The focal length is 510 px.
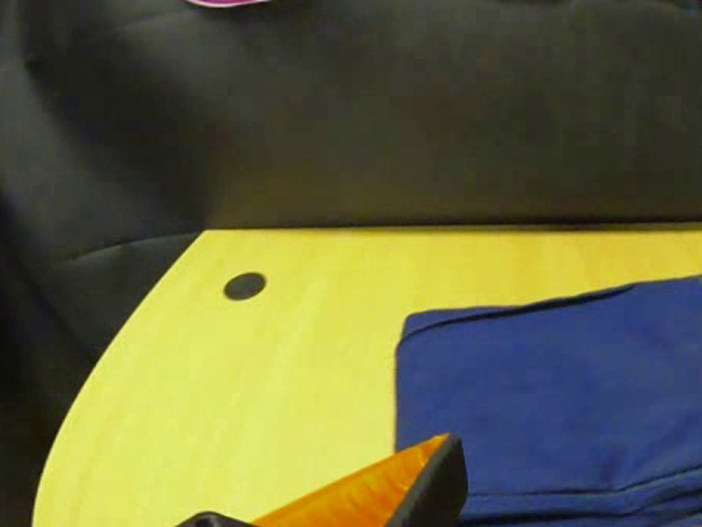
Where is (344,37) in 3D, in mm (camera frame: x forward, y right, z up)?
(469, -28, 253)

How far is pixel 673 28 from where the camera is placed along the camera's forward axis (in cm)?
36.3

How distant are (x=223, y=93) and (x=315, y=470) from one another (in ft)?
1.456

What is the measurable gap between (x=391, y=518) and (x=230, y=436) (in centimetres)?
34.3

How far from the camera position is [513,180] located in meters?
0.529

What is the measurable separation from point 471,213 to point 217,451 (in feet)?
1.339

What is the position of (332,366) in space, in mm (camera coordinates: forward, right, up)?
(462, -23, -106)

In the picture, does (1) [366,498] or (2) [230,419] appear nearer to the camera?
(1) [366,498]

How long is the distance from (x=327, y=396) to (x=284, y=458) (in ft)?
0.254

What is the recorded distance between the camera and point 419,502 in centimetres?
11.6

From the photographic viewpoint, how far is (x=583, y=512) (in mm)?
261

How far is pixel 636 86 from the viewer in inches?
16.32

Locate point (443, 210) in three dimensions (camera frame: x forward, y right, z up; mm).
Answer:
(580, 110, 72)

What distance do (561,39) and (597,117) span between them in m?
0.105

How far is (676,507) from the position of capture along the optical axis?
0.786 ft

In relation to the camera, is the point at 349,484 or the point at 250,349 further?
the point at 250,349

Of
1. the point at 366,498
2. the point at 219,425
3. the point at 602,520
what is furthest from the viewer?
the point at 219,425

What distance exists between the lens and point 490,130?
49.6 cm

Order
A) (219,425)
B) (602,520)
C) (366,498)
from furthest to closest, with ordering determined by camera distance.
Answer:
(219,425), (602,520), (366,498)

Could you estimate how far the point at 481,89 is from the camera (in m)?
0.468

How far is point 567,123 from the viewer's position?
1.522 feet

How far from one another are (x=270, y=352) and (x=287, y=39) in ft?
1.164
